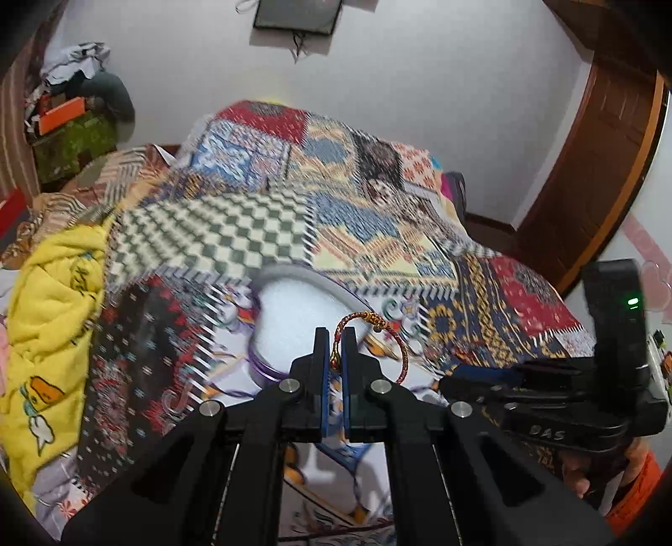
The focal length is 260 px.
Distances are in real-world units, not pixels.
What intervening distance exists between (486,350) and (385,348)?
13.3cm

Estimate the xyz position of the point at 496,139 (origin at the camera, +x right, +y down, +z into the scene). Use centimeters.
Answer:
(110.9, -91.2, 136.9)

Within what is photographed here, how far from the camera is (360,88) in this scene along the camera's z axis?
1143mm

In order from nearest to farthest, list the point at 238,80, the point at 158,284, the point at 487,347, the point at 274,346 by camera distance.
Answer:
the point at 274,346, the point at 158,284, the point at 487,347, the point at 238,80

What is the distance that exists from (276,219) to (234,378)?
17.0 cm

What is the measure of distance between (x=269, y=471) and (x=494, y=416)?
13.5 centimetres

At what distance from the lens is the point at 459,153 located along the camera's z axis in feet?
4.791

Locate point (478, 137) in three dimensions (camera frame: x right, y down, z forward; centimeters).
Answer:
(94.3, -88.8, 136.9)

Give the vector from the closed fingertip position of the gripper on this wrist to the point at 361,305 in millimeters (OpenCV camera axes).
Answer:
(20, -7, 75)

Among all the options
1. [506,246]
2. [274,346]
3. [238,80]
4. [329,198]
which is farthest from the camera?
[506,246]

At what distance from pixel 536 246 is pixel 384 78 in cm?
166.1

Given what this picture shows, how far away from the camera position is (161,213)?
26.7 cm

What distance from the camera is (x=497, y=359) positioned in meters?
0.240

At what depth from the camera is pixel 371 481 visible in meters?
0.127

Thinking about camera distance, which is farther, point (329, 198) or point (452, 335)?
point (329, 198)

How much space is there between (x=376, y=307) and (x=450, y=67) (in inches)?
61.47

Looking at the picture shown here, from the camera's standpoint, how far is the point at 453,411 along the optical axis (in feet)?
0.213

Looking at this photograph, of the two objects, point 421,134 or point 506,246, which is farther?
point 506,246

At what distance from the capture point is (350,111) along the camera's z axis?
1238 millimetres

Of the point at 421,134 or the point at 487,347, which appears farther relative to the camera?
the point at 421,134

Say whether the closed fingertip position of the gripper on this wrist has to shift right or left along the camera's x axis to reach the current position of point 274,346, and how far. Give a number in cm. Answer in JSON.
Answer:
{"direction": "left", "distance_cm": 4.3}

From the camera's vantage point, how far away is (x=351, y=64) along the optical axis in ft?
3.390

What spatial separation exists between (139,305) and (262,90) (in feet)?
4.451

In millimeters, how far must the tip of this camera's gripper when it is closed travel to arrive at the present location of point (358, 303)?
79

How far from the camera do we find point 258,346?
165 mm

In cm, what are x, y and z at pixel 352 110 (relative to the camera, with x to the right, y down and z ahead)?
(8.4, -89.4, 123.6)

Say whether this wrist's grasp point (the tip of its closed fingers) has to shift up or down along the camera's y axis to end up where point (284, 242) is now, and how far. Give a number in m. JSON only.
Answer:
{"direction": "up", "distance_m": 0.064}
